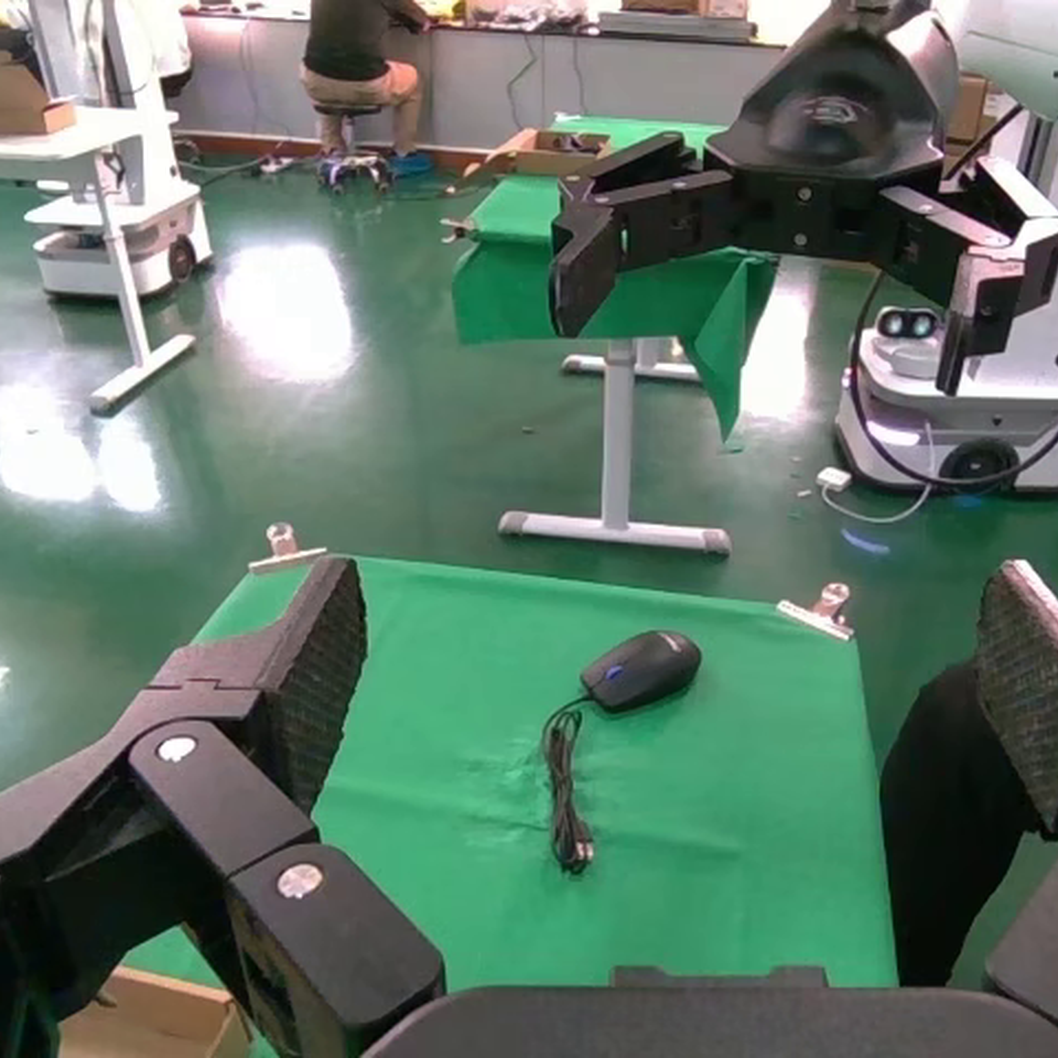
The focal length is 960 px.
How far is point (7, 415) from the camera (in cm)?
283.5
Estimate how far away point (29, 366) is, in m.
3.089
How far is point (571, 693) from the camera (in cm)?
84.8
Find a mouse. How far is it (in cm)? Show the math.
Location: (646, 671)
Opposite edges: (589, 697), (695, 643)
Span in pixels = √((695 − 589)² + (697 − 643)²) = 119 px
Physical span ≈ 11.0 cm
Depth = focal length × physical span / span in pixels = 960 × 11.0 / 119 = 88.7 cm
